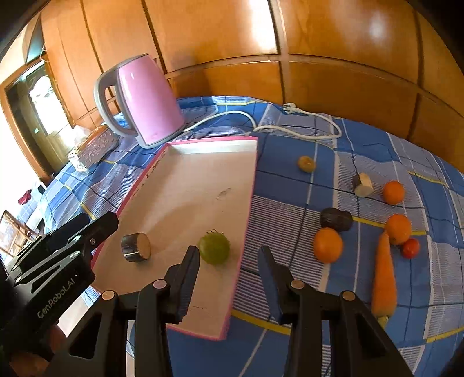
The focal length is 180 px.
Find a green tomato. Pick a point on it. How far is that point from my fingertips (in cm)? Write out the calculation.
Where the fingertips would meet: pixel (229, 251), depth ~ 12.9 cm
Green tomato: pixel (213, 245), depth ~ 17.2 cm
Ahead = object depth - fingertip depth = 17.2 - 12.9 = 4.3 cm
Right of the fingertips ~ -1.5 cm
Down from the fingertips ~ 0.5 cm
Total distance = sqrt(ahead**2 + right**2 + down**2) = sqrt(4.3**2 + (-1.5)**2 + 0.5**2) = 4.6 cm
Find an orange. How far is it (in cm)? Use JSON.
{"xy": [327, 246], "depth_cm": 15.5}
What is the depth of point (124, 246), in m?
0.180
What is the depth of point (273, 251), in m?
0.187
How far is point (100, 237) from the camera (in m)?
0.109
